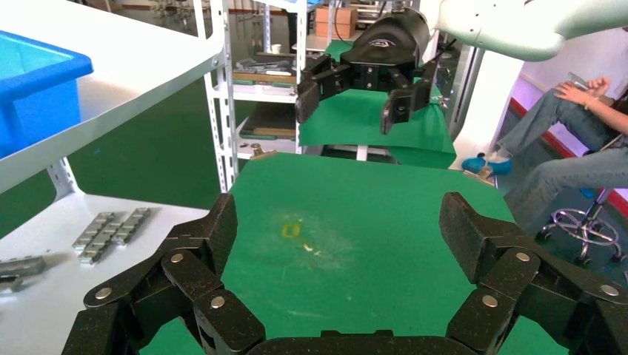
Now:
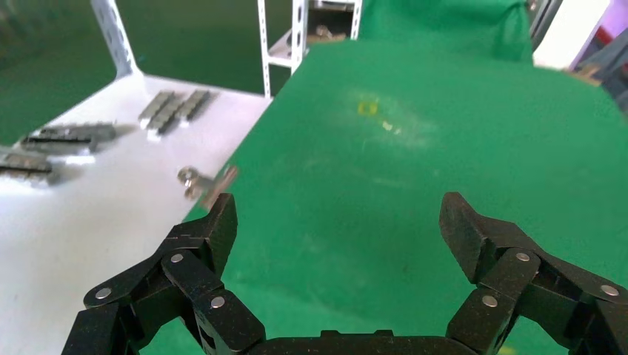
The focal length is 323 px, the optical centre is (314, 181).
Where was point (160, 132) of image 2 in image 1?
[94, 259]
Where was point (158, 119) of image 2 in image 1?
[94, 244]
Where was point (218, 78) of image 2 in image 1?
[175, 167]
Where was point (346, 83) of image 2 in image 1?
[273, 202]
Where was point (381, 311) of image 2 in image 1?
out of view
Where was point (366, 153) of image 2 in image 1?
[285, 280]
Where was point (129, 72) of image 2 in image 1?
[70, 191]
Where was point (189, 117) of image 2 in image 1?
[127, 240]
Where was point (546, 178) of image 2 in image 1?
[447, 291]
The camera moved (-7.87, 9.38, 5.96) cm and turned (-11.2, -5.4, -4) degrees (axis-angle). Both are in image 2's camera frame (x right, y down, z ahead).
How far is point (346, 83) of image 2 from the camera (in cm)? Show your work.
In image 1: (273, 202)
Lens distortion: small
Without the rotation = (273, 202) rotated by (11.2, 5.4, 4) degrees = (304, 137)
Shift in y = 137 − 83 = 54 px
Pixels from centre = 137 − 181 = -44 px
Depth = (focal length × move down − pixels from centre × move ahead) ÷ shift = (323 × 9.38 − (-44) × 5.96) ÷ 54 = (3029.74 − (-262.24)) ÷ 54 = 3291.98 ÷ 54 = 61.0 cm
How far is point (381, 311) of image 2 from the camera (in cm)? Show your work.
In image 1: out of view, so can't triangulate
Estimated depth ≈ 31.3 cm
